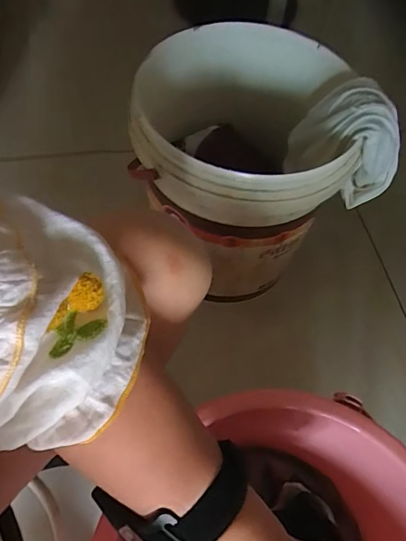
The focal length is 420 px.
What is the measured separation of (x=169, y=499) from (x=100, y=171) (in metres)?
1.010

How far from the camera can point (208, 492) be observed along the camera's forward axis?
22.6 centimetres

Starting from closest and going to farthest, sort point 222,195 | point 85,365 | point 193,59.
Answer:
point 85,365
point 222,195
point 193,59

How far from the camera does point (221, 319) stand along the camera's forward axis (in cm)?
91.1

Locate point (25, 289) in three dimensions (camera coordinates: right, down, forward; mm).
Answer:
(-82, 9, 192)

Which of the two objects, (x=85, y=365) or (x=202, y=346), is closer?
(x=85, y=365)

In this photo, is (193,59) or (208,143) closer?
(193,59)

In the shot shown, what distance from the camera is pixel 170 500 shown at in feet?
0.729

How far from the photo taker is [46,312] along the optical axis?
0.191m

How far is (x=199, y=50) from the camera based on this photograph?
0.586 metres

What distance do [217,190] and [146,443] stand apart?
0.324 meters

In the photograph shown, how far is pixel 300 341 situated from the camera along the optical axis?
0.910 metres

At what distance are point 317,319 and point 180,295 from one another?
69.5cm

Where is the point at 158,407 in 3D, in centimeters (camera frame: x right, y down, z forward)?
(-2.5, 7.6, 23.2)

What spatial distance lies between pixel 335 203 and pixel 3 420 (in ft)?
2.888

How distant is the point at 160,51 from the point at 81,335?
1.599 ft

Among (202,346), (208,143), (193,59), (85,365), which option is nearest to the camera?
(85,365)

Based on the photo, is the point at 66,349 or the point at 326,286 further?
the point at 326,286

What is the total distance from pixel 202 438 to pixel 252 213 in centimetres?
32.9

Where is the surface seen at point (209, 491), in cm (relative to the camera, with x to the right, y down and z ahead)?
(0.3, 12.0, 22.6)

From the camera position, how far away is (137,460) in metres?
0.223

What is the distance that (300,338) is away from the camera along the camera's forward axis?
91.2 centimetres

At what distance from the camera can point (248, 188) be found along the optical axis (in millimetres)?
478
